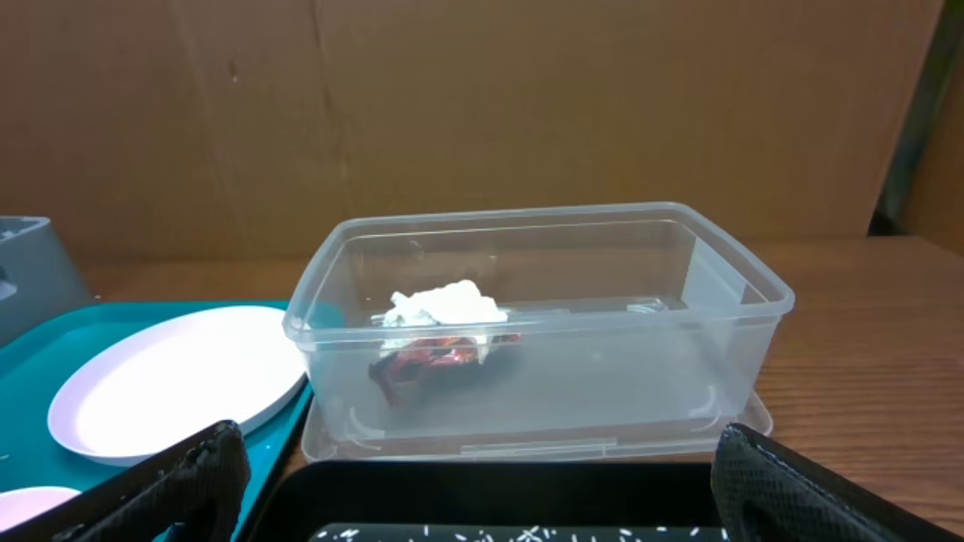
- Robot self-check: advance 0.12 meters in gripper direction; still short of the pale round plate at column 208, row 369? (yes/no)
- Yes.
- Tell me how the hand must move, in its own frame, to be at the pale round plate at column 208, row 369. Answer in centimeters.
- Move 22.9 centimeters left, 17.6 centimeters down and 26.4 centimeters forward.
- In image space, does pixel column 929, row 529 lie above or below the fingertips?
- In the picture, pixel column 929, row 529 is below the fingertips.
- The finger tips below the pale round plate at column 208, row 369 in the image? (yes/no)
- Yes.
